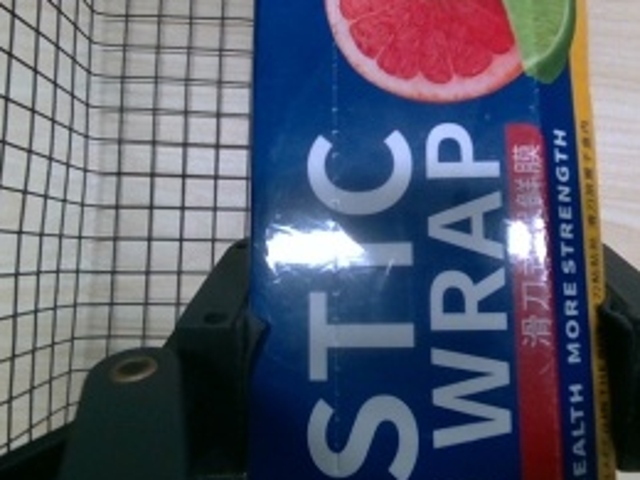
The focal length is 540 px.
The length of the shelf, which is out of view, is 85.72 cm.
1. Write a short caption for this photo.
Gripper at a blue wrap box
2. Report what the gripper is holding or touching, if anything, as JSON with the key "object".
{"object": "blue plastic wrap box"}
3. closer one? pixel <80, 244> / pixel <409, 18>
Pixel <409, 18>
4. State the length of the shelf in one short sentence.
The shelf is 85.72 cm long.
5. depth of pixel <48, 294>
8.5 in
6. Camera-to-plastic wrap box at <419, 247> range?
3.0 in
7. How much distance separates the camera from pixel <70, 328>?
8.5 in
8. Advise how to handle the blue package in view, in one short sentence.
Grip it gently by its sides so the cardboard doesn't get crushed.
